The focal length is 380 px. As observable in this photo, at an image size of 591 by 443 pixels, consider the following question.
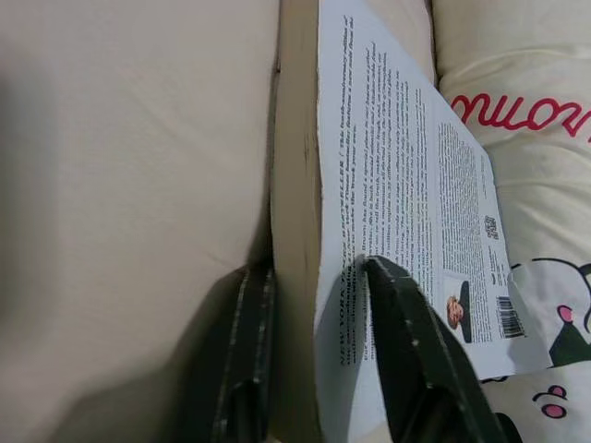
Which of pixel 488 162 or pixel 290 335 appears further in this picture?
pixel 488 162

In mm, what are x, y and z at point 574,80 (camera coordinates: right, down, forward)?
(184, -91, 246)

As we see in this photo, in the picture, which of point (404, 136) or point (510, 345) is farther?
point (510, 345)

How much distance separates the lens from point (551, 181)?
24.7 centimetres

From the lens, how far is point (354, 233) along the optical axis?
10.7 centimetres

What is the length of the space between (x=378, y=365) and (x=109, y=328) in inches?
2.35

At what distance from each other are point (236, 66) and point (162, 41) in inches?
0.80

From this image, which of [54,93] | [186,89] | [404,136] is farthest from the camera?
[404,136]

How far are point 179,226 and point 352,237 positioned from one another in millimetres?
47

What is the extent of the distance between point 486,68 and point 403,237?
0.646 ft

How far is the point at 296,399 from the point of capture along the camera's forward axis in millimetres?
86

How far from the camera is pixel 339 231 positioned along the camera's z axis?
10.1 centimetres

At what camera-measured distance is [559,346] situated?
226 mm

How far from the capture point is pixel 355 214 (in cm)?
10.9

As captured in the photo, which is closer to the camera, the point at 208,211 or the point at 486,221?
the point at 208,211

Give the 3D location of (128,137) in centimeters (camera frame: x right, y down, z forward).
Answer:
(-3.4, -1.6, 7.4)

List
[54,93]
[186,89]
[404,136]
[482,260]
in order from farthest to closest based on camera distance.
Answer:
[482,260] > [404,136] > [186,89] > [54,93]

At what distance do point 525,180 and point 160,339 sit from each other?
0.26 m

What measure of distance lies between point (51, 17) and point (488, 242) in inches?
9.00

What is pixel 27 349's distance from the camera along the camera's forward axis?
0.06m

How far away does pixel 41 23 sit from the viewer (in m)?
0.06

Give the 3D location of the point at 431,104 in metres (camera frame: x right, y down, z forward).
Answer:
(0.063, -0.053, 0.175)

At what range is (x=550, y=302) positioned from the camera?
0.763ft
